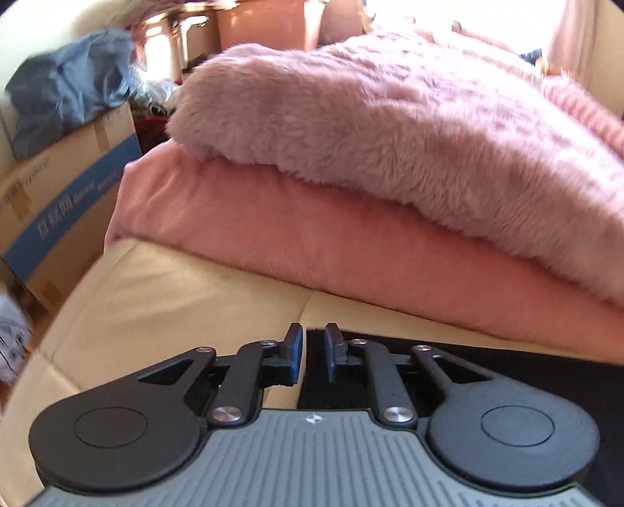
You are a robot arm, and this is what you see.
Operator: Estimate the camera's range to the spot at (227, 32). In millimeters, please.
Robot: 1177 mm.
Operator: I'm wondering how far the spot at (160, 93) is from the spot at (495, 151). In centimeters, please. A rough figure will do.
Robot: 119 cm.
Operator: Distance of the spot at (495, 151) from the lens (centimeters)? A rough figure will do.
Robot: 20 cm.
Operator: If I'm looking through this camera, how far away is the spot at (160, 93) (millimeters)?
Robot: 909 mm.
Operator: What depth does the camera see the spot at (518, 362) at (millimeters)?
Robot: 190 mm.
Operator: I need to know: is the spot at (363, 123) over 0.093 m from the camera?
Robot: Yes.
